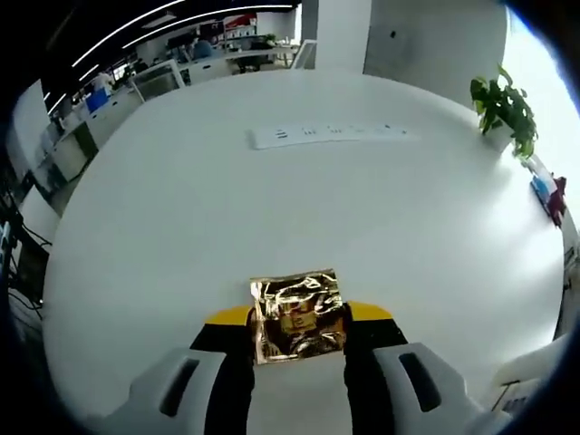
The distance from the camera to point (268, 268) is 0.148 meters.
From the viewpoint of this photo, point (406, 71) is 1.760 meters away.
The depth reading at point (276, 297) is 0.111 meters.
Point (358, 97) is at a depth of 0.405 meters.
